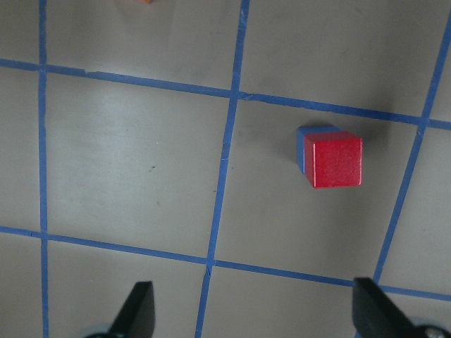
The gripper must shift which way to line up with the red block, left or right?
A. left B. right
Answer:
B. right
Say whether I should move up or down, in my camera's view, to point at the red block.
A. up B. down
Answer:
A. up
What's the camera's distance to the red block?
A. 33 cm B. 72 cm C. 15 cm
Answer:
A. 33 cm
